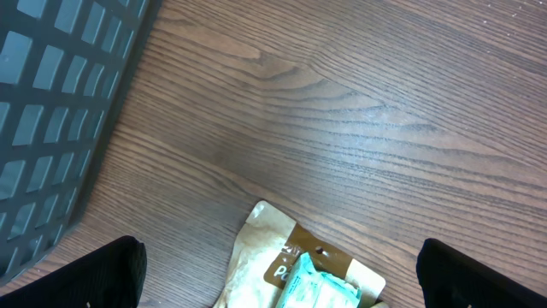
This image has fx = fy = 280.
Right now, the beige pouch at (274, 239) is 17.9 cm from the gripper tips.
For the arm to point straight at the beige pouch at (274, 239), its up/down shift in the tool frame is 11.9 cm down.
